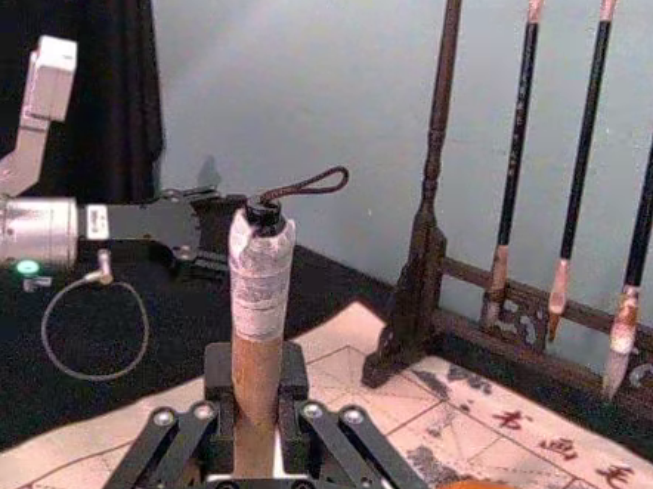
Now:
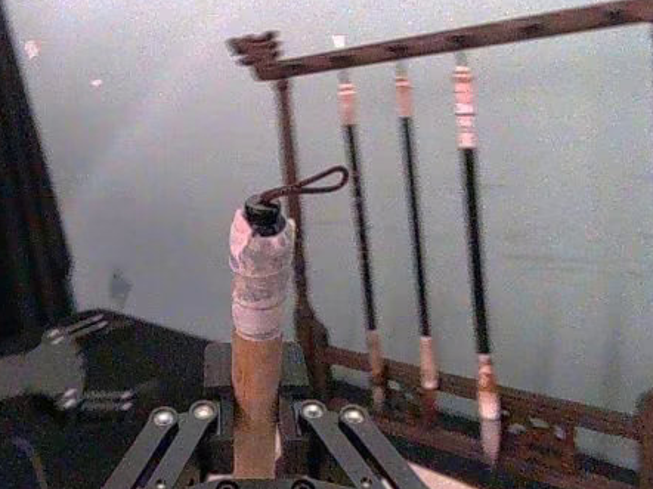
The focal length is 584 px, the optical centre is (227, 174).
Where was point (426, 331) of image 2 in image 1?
[567, 254]
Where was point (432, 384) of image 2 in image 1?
[558, 309]
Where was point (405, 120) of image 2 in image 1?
[606, 24]
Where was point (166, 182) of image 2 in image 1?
[282, 78]
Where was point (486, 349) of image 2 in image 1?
[637, 281]
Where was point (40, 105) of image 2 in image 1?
out of view
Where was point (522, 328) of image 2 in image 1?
out of view
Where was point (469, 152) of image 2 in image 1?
out of view
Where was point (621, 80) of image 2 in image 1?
out of view
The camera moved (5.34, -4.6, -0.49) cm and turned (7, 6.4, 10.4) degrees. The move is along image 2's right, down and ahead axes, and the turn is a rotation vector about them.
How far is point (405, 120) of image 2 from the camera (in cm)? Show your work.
Match in image 1: (606, 24)
Lens distortion: small
With the camera's turn undone = (606, 24) rotated by (-7, -6.4, -10.4) degrees = (487, 50)
Parallax in x = 487 - 405 = 82 px
Pixels from centre = 487 - 227 = 260 px
Depth = (focal length × move right - pixels from centre × move ahead) / parallax = (584 × 5.34 - 260 × (-0.49)) / 82 = (3118.56 - (-127.4)) / 82 = 3245.96 / 82 = 39.6 cm
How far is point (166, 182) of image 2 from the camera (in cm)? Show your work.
Match in image 1: (282, 78)
Lens distortion: small
With the camera's turn undone = (282, 78) rotated by (-7, -6.4, -10.4) degrees = (205, 148)
Parallax in x = 205 - 166 = 39 px
Pixels from centre = 205 - 227 = -22 px
Depth = (focal length × move right - pixels from centre × move ahead) / parallax = (584 × 5.34 - (-22) × (-0.49)) / 39 = (3118.56 - 10.78) / 39 = 3107.78 / 39 = 79.7 cm
